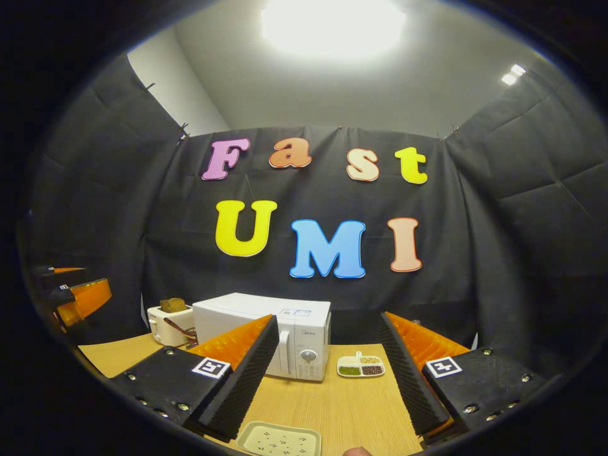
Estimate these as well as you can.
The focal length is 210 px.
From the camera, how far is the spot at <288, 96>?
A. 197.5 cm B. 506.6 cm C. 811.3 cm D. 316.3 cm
A.
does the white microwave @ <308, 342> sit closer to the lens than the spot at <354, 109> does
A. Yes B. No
A.
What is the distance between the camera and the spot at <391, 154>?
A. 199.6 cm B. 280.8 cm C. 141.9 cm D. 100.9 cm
D.
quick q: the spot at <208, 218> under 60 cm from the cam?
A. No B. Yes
A.
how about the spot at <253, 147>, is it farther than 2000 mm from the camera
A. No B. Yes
A.
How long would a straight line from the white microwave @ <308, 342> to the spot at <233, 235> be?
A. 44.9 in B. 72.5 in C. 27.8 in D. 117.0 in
C.
